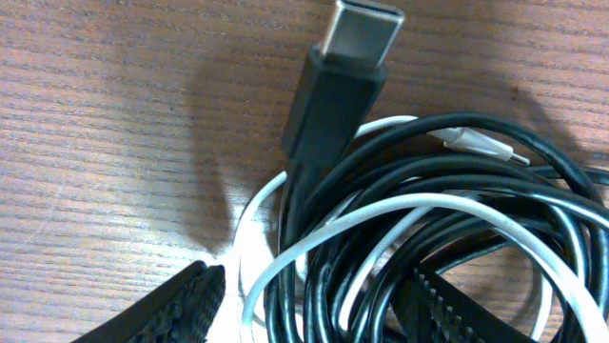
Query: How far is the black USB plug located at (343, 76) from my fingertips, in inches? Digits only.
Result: 2.4
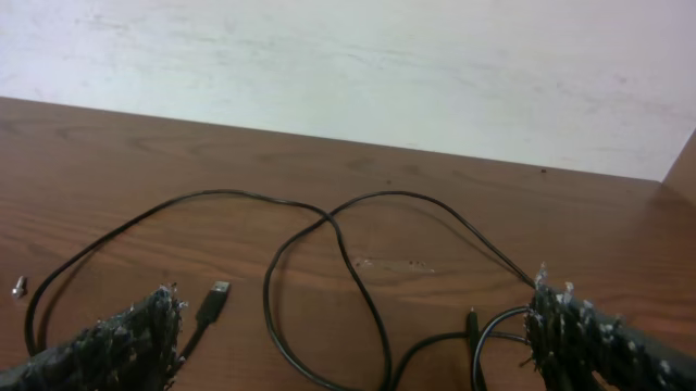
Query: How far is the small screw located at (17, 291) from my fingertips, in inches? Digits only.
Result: 12.7
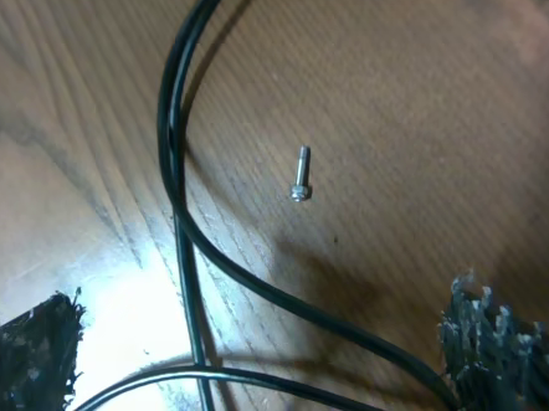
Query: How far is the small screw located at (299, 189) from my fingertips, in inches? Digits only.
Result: 3.3
